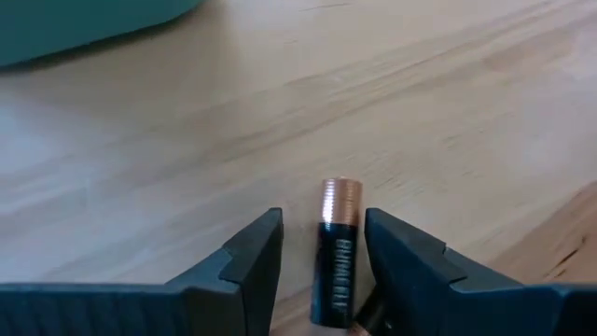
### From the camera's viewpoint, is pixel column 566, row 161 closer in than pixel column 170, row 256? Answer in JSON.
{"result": false}

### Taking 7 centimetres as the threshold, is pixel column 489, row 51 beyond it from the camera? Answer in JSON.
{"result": true}

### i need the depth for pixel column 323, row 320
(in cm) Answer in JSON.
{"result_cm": 9.9}

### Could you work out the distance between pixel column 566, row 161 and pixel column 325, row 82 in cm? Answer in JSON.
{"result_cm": 11.5}

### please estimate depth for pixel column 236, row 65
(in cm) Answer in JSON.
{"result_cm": 12.7}

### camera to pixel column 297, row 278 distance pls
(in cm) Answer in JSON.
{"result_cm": 11.0}

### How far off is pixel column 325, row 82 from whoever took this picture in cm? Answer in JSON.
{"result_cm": 13.0}

